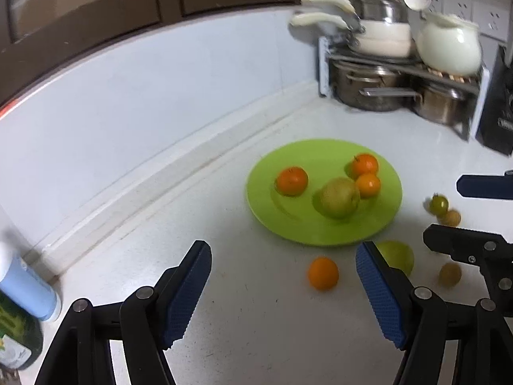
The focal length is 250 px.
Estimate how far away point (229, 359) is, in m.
0.183
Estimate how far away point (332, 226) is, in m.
0.287
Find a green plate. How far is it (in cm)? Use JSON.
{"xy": [325, 159], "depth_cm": 40.4}
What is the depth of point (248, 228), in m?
0.314
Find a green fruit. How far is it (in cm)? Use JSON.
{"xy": [398, 254], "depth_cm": 21.0}
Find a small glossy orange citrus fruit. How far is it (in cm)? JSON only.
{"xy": [369, 185], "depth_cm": 31.2}
